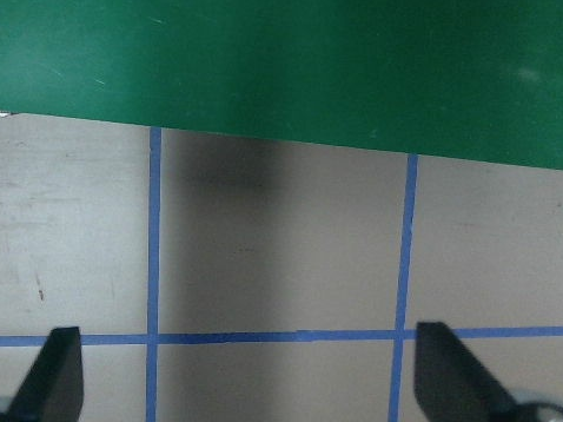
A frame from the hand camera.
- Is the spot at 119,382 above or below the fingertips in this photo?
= below
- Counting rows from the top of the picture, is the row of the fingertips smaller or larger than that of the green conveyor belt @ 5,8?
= larger
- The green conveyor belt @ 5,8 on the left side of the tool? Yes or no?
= yes
